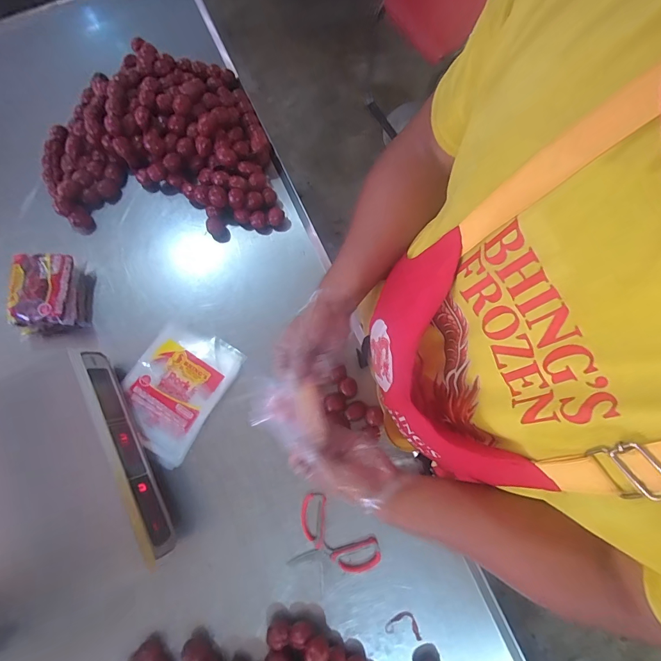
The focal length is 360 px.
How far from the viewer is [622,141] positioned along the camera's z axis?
0.179m

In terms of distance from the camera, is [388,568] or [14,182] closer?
[388,568]

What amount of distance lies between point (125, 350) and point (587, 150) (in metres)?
0.707

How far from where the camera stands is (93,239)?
28.46 inches

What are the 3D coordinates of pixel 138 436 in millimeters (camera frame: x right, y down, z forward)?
(-319, 176, 598)

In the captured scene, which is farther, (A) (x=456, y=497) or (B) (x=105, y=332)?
(B) (x=105, y=332)

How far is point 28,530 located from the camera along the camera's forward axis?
0.564 metres

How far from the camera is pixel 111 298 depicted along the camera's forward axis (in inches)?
26.97

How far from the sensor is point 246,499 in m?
0.615

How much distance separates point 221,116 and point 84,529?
31.12 inches

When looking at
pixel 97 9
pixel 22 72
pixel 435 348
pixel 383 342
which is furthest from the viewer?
pixel 22 72

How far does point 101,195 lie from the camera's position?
729 millimetres

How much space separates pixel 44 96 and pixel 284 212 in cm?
103.6

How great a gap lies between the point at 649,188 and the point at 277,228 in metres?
0.622

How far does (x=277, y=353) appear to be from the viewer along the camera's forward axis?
0.521 meters

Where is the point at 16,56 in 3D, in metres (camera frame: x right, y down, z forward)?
(-0.843, -0.738, 0.970)

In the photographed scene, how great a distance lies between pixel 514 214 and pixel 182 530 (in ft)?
2.151

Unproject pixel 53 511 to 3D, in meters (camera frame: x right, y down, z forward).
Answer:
(-0.453, 0.296, 0.590)

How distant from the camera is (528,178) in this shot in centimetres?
22.3

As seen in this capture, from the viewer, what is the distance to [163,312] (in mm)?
675

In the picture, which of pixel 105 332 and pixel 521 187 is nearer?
pixel 521 187

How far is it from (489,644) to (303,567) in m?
0.318

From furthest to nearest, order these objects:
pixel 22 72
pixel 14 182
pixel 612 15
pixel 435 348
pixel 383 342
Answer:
pixel 14 182 → pixel 22 72 → pixel 383 342 → pixel 435 348 → pixel 612 15
